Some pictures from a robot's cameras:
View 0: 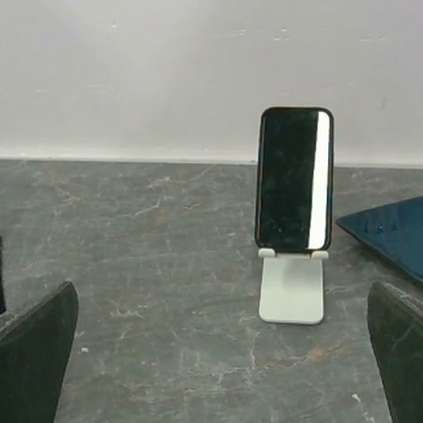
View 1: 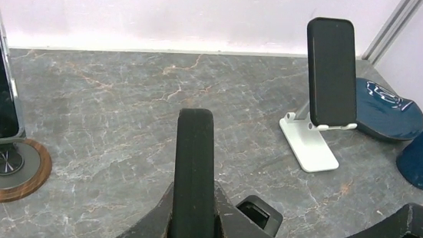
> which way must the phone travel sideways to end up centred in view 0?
left
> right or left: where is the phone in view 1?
right
